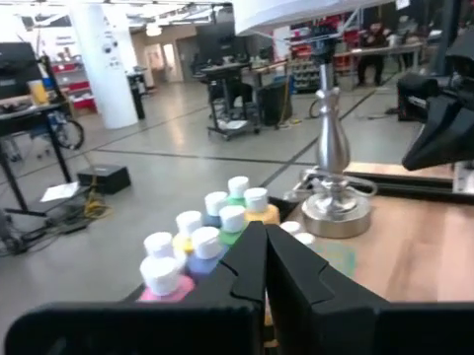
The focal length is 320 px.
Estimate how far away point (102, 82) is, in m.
5.745
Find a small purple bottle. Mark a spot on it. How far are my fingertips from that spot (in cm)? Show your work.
Where the fingertips would meet: at (264, 236), depth ~ 11.0 cm
Small purple bottle: at (202, 261), depth ~ 32.4 cm
Forward = object depth - fingertip depth = 32.4 - 11.0 = 21.4 cm
Right of the fingertips ~ -4.2 cm
Down from the fingertips ~ 6.3 cm
Total distance = sqrt(forward**2 + right**2 + down**2) = sqrt(21.4**2 + (-4.2)**2 + 6.3**2) = 22.7 cm
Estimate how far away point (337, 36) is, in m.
0.485
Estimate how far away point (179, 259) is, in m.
0.337
